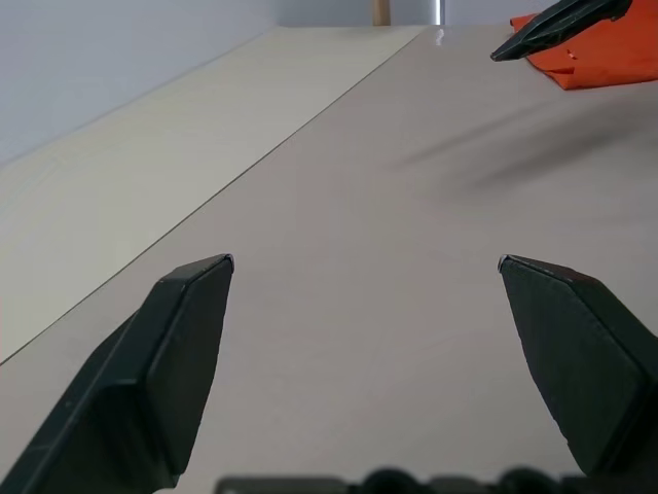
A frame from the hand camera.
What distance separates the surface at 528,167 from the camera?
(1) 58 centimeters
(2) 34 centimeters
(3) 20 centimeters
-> 2
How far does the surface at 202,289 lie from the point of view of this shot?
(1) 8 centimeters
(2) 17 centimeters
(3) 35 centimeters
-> 1
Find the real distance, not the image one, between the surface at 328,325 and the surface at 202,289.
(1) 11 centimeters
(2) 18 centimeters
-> 2
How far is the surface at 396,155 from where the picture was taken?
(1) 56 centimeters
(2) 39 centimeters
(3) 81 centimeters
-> 2
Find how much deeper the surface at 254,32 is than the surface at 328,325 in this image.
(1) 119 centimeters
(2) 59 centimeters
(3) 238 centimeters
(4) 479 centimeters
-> 2
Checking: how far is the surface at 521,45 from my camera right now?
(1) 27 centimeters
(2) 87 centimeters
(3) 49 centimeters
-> 1
